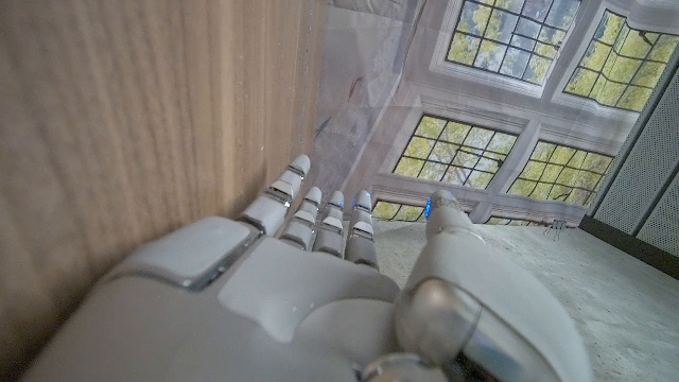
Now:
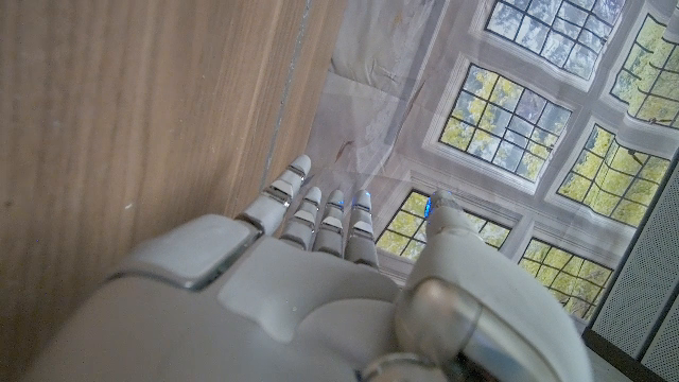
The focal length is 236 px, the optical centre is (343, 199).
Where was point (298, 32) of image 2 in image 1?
out of view
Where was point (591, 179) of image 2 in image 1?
[598, 71]
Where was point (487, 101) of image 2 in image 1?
[492, 7]
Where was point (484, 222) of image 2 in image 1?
[493, 133]
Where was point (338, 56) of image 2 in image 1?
out of view
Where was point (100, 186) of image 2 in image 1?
[254, 137]
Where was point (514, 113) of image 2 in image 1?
[520, 14]
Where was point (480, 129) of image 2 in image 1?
[485, 40]
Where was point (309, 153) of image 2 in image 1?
[322, 96]
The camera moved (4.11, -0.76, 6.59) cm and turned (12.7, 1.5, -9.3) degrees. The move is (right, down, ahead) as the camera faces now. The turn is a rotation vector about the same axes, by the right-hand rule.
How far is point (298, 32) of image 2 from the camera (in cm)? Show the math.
Same point in image 1: out of view, so can't triangulate
Depth by eye ≈ 27.2 cm
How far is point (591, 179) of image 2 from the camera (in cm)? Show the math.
Same point in image 1: (598, 71)
Lens distortion: small, but non-square pixels can throw off triangulation
Depth by eye ≈ 57.4 cm
